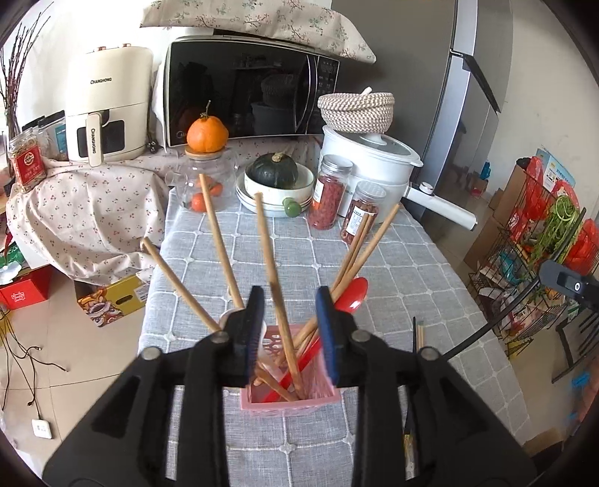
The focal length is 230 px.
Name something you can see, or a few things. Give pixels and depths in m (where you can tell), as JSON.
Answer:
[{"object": "wire rack", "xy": [542, 232]}, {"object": "grey checked tablecloth", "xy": [393, 284], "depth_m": 0.377}, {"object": "squash", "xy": [275, 175], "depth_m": 0.443}, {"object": "pink slotted holder", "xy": [292, 406], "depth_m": 0.136}, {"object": "microwave", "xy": [246, 89], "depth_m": 0.443}, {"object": "red spoon", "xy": [350, 295], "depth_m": 0.177}]

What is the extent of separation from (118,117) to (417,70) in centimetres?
78.9

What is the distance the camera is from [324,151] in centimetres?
48.2

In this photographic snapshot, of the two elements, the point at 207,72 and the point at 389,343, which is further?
the point at 207,72

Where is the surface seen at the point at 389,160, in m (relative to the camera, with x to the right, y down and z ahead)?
(0.189, -0.141, 0.390)

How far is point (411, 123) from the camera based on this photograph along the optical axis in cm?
55.5

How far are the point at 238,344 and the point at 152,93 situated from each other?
620 mm

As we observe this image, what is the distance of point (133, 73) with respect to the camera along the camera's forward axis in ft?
1.062

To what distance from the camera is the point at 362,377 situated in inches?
2.52

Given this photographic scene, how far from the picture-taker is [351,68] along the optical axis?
0.643 meters

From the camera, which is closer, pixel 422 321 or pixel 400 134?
pixel 422 321

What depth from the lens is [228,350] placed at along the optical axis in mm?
74

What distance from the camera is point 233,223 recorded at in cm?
44.3

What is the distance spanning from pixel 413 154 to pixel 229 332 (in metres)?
0.520

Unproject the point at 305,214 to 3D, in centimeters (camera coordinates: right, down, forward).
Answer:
(3.5, -4.7, 50.3)

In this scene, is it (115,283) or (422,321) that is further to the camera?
(115,283)

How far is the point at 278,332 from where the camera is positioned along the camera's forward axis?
0.191 m

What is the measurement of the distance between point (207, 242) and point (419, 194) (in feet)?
1.516
